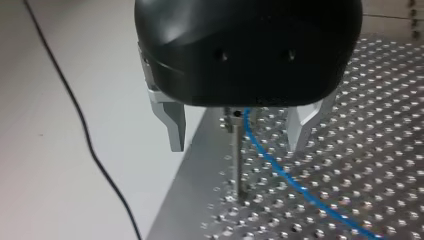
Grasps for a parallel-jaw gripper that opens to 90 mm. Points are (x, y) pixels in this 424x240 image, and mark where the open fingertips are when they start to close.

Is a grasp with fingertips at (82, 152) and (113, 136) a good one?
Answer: No

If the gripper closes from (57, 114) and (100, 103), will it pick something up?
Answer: Yes

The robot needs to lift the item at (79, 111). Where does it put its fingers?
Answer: [[65, 103], [83, 95]]

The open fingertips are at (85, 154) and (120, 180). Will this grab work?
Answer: No

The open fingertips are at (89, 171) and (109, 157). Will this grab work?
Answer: Yes

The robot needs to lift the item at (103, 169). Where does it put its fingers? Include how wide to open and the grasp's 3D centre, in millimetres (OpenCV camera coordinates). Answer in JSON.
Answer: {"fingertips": [[89, 171], [111, 160]], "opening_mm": 27, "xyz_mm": [-132, 42, 350]}

